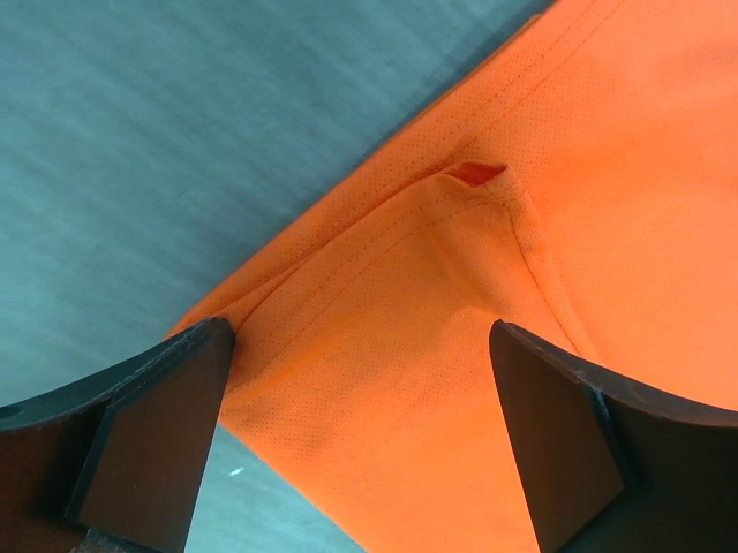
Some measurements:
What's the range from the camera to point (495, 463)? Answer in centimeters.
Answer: 18.9 cm.
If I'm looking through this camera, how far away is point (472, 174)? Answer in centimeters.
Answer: 15.3 cm.
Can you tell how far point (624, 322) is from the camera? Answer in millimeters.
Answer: 189 mm.
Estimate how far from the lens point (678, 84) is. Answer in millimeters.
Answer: 164 mm.
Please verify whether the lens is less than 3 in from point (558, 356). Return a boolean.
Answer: False
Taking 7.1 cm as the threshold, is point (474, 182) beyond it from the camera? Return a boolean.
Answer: True
